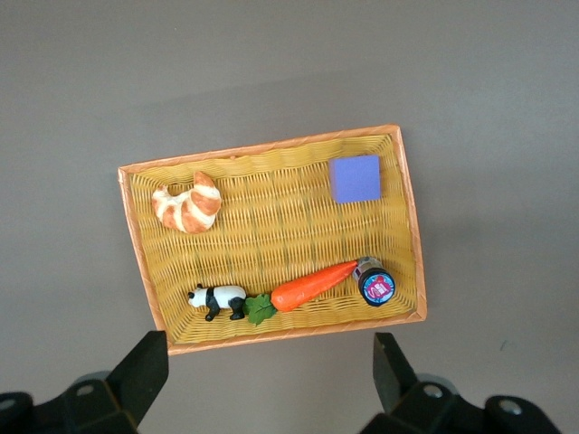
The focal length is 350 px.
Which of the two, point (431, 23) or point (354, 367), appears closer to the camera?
point (431, 23)

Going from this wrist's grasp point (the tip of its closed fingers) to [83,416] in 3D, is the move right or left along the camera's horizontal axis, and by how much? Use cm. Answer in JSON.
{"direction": "left", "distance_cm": 4.4}

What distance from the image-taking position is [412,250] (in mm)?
491

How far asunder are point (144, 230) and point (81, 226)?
13.0 cm

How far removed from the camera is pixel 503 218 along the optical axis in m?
0.546

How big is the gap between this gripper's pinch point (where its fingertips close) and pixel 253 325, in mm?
379

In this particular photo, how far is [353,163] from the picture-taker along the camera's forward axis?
0.472 metres

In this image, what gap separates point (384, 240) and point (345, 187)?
0.403 feet

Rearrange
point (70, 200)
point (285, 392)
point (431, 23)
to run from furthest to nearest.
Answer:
point (285, 392) → point (70, 200) → point (431, 23)

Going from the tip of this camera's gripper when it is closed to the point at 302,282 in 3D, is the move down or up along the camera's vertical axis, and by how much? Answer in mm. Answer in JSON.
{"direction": "down", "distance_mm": 32}

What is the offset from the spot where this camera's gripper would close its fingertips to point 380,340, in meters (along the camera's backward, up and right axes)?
(0.024, 0.014, 0.046)

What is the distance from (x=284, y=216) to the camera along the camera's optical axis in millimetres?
545

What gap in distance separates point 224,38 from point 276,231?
0.976 ft

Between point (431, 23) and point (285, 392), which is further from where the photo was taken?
point (285, 392)

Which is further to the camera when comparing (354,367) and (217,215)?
(354,367)

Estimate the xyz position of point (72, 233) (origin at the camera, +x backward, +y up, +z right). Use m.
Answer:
(-0.555, -0.021, -0.351)

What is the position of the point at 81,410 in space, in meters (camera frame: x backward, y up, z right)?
(-0.094, -0.051, -0.057)

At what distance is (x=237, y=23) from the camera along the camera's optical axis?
51.3cm

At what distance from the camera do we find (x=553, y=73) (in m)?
0.517

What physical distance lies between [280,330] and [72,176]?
400 mm

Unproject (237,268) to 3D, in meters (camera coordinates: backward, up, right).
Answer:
(-0.557, -0.076, -0.087)

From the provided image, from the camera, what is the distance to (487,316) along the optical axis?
567 millimetres

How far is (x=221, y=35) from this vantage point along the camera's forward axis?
51.5 cm

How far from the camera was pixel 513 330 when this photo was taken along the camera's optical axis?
1.870 ft

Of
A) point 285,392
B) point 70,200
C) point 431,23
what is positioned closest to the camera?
point 431,23

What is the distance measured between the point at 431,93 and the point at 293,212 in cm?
27.3

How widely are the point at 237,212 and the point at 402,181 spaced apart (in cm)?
24.8
